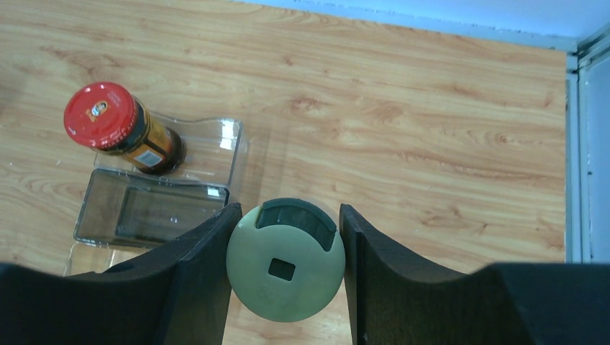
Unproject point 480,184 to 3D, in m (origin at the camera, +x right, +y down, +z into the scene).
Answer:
(0.236, 0.018, 0.408)

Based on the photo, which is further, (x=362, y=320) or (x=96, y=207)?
(x=96, y=207)

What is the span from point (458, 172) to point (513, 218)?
0.090 meters

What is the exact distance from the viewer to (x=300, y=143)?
422 millimetres

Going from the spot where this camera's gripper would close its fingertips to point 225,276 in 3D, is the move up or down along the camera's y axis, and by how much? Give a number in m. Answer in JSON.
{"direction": "down", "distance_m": 0.022}

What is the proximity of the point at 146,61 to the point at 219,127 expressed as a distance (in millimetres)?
154

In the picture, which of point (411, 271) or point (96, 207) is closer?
point (411, 271)

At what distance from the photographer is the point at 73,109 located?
0.285 meters

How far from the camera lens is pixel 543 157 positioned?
0.416 metres

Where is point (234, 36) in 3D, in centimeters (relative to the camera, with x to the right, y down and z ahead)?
(-10.2, -20.1, 45.9)

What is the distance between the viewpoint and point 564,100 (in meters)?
0.433

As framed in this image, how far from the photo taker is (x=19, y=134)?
428mm

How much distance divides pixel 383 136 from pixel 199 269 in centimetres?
36.8

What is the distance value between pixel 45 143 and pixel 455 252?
1.868 feet

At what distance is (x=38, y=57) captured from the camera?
45.4 centimetres

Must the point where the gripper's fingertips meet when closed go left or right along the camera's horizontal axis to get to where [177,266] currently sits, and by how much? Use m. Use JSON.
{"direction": "left", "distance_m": 0.025}

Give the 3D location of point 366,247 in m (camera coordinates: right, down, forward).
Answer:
(0.020, 0.024, 0.095)

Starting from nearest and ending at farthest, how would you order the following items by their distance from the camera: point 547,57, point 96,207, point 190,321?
point 190,321 < point 96,207 < point 547,57

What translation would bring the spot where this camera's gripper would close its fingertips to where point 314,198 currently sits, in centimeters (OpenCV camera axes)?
(2.2, 1.7, 25.6)

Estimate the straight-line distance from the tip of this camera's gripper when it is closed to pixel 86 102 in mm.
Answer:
253

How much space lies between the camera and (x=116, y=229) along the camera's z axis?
1.303 feet

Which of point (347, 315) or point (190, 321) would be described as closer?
point (190, 321)

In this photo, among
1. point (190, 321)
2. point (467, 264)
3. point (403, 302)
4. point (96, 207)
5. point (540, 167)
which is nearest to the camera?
point (403, 302)

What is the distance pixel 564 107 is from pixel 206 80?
50.9 cm

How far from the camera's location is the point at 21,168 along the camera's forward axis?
0.418 metres

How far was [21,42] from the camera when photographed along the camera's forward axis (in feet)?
1.511

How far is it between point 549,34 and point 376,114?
29.8 cm
